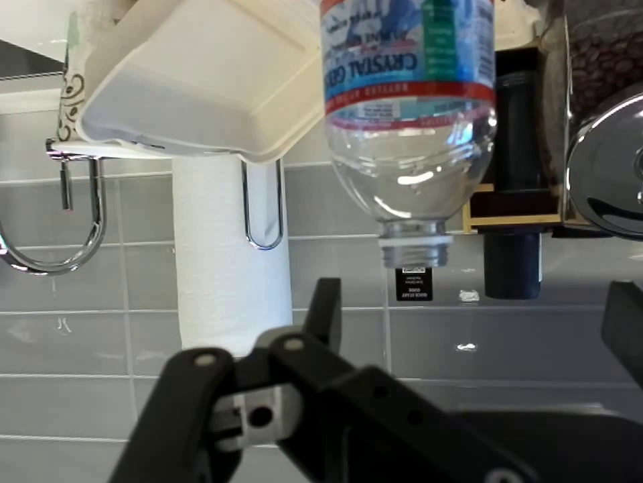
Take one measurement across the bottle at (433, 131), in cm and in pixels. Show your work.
True size: about 6.1 cm
Edges: (325, 135), (496, 130)
Size in the image = sqrt((496 - 325)^2 + (135 - 130)^2) = 171 px
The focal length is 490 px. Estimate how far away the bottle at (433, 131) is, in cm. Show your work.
Depth = focal length * true size / size in the image = 490 * 6.1 / 171 = 17.5 cm
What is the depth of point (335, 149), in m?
0.18
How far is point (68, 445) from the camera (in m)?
0.78
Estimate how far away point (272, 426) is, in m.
0.12
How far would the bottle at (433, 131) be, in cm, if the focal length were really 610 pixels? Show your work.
Depth = focal length * true size / size in the image = 610 * 6.1 / 171 = 21.8 cm
